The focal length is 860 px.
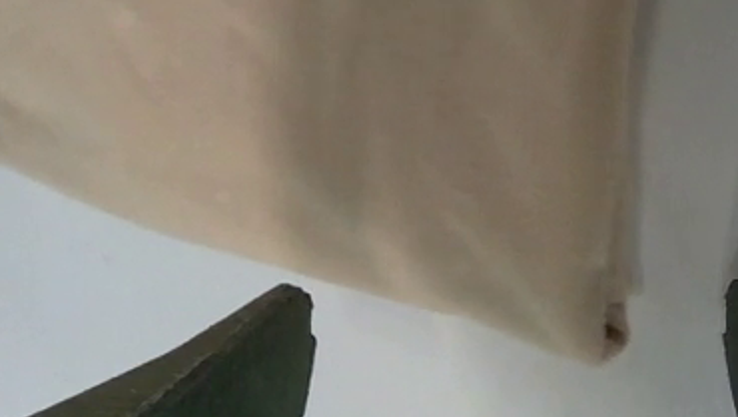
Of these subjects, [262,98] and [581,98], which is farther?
[262,98]

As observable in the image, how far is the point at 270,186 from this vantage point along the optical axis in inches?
7.71

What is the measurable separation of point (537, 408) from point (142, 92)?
0.116 m

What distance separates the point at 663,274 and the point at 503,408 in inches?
2.17

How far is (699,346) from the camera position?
151 millimetres

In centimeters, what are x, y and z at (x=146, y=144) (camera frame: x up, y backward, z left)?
(1.5, -21.9, 5.2)

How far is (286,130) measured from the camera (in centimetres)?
18.5

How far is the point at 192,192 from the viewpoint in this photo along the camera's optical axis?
21.7 centimetres

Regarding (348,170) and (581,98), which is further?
(348,170)

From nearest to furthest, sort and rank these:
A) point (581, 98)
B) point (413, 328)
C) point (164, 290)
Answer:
1. point (581, 98)
2. point (413, 328)
3. point (164, 290)

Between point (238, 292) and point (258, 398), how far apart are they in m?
0.110

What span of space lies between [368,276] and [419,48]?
0.055 meters

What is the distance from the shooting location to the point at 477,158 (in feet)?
0.523

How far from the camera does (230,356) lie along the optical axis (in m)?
0.112

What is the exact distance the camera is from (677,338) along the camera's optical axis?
0.153 meters

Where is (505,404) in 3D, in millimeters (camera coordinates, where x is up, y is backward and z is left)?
(-43, -187, -30)

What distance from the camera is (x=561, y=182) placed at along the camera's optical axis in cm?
15.1

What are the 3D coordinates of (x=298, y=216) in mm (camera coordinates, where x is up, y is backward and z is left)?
(-2, -195, 15)

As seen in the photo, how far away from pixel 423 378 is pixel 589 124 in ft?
0.268

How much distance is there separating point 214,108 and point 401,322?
0.207ft

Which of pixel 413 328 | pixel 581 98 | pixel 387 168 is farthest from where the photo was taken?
pixel 413 328

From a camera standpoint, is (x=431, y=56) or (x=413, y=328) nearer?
(x=431, y=56)

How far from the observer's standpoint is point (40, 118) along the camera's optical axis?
24.2 cm
